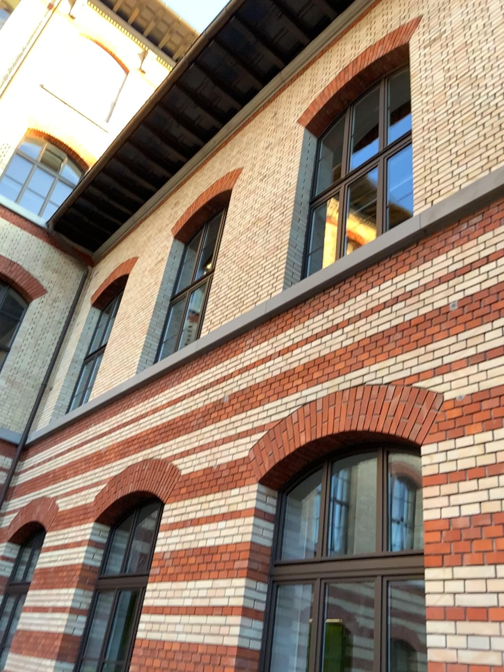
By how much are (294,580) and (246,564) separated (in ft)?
1.44

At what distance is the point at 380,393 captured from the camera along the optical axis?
4.34 meters

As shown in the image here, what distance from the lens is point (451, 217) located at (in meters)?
4.49

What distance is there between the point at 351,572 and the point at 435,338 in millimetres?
1815

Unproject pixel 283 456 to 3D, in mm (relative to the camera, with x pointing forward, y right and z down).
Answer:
(4848, 281, 1107)

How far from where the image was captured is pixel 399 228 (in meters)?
4.85

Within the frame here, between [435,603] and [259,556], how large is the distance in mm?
1782

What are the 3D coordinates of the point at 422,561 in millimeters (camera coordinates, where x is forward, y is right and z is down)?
(3406, 1046, 1418)

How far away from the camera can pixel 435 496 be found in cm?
354

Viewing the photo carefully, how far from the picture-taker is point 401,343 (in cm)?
437

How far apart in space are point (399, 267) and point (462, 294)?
0.82 metres

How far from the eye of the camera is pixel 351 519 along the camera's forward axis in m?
4.32

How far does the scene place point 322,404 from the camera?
15.9ft

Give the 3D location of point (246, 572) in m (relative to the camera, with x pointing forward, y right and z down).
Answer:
(4.67, -0.04, 2.03)

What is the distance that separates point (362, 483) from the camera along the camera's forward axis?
4355mm

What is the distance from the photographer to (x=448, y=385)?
12.6 feet
